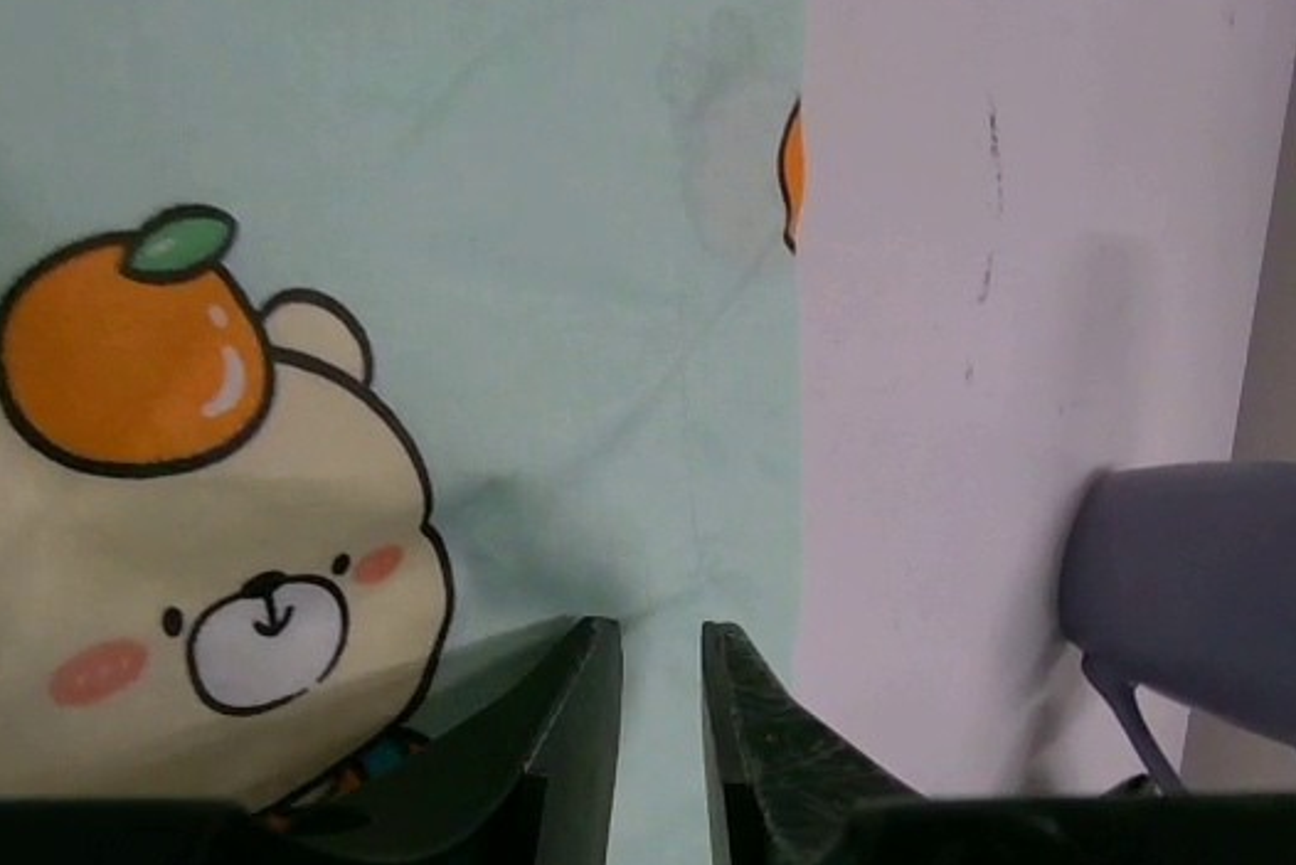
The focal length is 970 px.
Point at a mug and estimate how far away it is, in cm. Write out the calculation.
Pixel: (1277, 617)
Endpoints: (1265, 462), (1265, 735)
Size in pixels = 735 - 462 = 273 px
Real size ≈ 7.8 cm
Depth = focal length × real size / size in pixels = 970 × 7.8 / 273 = 27.7 cm
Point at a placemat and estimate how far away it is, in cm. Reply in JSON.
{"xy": [390, 173], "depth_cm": 11.2}
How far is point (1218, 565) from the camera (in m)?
0.26
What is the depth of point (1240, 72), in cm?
35.3
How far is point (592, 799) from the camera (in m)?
0.13
